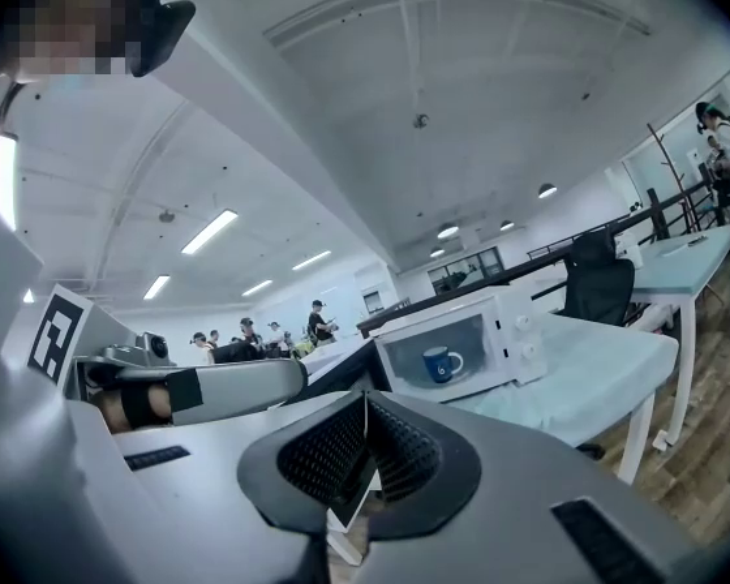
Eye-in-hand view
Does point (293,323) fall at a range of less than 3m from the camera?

No

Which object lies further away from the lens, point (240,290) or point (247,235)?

Point (240,290)

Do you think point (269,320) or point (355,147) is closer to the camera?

Point (355,147)

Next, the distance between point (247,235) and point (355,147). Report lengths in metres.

2.83m

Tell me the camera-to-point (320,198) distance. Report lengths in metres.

1.68m

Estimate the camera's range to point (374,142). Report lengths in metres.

2.49m

